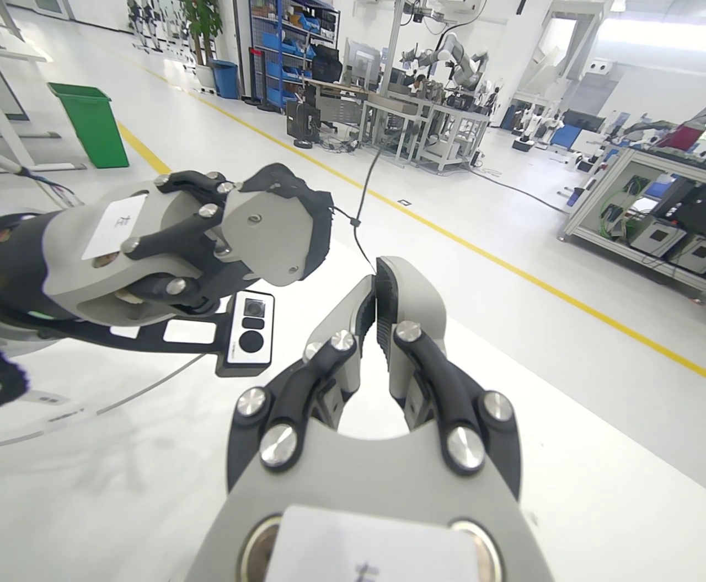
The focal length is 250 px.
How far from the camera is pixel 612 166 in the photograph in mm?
2235

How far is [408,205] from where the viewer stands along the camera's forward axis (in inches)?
99.66

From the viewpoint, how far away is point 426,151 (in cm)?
371.5

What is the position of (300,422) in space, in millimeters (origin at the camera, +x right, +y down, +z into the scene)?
(-19, 38, 62)

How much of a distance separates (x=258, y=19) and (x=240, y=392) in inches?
219.55

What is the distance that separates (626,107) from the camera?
4.683 metres

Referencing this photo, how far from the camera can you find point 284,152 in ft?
9.846

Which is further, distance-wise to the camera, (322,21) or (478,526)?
(322,21)

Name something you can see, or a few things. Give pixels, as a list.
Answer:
- tie [356,221]

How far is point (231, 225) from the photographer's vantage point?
104 millimetres

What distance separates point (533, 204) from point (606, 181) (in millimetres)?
1154

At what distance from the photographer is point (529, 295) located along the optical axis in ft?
5.727

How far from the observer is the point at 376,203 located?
2.408 m

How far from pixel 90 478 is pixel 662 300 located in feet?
10.669

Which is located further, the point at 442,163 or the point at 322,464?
the point at 442,163

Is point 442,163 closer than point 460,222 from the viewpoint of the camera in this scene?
No

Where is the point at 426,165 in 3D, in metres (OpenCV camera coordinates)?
(0.809, -1.649, 3.787)

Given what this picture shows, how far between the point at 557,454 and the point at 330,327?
0.368 metres
